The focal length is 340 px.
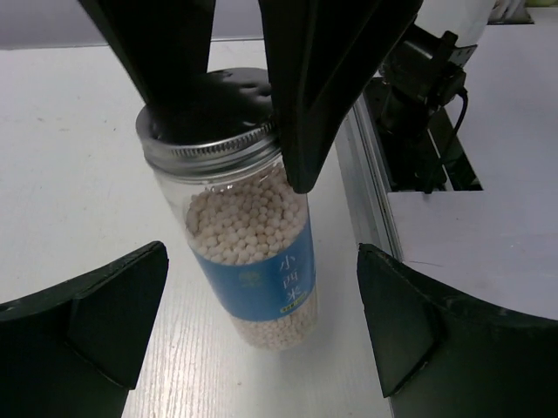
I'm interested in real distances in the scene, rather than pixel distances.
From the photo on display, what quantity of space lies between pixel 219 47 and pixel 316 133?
0.521 meters

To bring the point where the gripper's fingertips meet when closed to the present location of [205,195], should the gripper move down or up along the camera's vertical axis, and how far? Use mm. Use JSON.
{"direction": "up", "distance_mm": 23}

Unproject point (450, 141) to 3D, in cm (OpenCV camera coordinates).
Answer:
(24.2, -9.6, 46.2)

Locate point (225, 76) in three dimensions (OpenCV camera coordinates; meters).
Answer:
(-0.019, -0.054, 0.136)

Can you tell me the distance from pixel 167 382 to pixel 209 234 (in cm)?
24.0

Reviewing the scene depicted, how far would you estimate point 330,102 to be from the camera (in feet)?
0.380

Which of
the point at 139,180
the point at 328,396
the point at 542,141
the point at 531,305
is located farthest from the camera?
the point at 542,141

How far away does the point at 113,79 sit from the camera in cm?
51.9

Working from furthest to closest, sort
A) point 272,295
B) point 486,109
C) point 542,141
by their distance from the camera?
1. point 486,109
2. point 542,141
3. point 272,295

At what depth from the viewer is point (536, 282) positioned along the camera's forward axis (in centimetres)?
36.2

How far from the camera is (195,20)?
5.59 inches

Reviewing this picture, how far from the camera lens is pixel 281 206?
0.428 ft

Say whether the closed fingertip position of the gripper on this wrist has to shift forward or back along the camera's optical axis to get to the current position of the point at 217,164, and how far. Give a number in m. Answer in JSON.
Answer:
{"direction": "back", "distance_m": 0.042}

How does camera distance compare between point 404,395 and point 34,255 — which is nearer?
point 404,395

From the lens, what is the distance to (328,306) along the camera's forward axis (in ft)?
1.137

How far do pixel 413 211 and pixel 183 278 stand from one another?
0.275 meters

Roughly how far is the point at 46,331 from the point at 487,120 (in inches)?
22.41

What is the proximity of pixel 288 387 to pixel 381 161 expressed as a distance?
0.945ft

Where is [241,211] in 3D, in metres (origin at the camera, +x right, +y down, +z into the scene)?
(-0.011, 0.000, 0.124)

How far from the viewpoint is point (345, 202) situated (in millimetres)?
411

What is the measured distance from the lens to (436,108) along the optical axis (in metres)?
0.380

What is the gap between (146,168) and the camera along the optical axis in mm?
433

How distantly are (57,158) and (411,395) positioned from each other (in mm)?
486

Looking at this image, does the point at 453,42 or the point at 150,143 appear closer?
the point at 150,143

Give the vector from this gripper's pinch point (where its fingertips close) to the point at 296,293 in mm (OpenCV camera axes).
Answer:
(17, 23, 19)

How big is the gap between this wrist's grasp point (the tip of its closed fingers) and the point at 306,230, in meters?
0.022

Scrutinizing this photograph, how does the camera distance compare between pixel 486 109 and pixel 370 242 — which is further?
pixel 486 109
